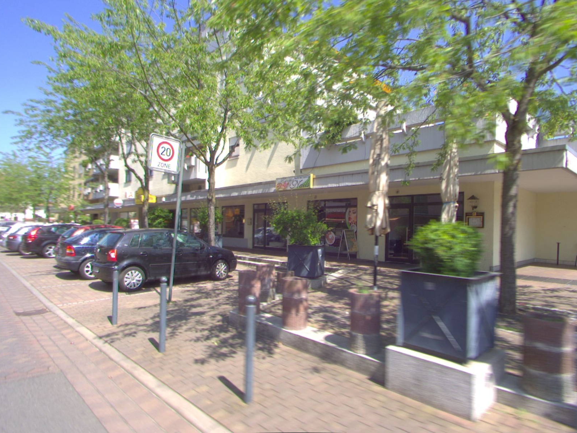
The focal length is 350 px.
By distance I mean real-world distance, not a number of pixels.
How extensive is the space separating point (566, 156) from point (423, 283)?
412 cm

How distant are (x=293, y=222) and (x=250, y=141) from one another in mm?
2312

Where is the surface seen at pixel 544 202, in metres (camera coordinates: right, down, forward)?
(9.96, -0.52, 13.61)

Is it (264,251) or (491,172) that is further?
(264,251)

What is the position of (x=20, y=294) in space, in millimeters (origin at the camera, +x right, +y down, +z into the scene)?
(-6223, 1752, 8320)

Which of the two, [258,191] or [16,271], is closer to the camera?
[16,271]

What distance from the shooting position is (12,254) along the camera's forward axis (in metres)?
17.3

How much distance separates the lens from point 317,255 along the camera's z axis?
7.63 m

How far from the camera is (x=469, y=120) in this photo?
10.6 ft

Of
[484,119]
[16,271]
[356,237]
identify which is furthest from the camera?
[356,237]

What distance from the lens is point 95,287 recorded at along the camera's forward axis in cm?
906

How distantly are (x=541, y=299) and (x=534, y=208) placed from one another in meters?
8.32

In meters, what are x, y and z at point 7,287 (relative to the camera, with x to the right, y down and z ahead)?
(-7.13, 1.73, 9.11)

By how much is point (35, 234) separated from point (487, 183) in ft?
59.2

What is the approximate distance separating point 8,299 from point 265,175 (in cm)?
1283

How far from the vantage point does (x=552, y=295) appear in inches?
281

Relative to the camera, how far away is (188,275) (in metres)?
9.62

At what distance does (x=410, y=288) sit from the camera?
7.62m

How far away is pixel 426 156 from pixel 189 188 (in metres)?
17.6

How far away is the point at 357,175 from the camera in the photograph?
1186cm

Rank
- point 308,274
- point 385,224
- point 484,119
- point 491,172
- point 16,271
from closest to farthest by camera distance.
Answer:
point 484,119, point 385,224, point 308,274, point 491,172, point 16,271

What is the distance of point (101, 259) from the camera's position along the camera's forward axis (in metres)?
8.76
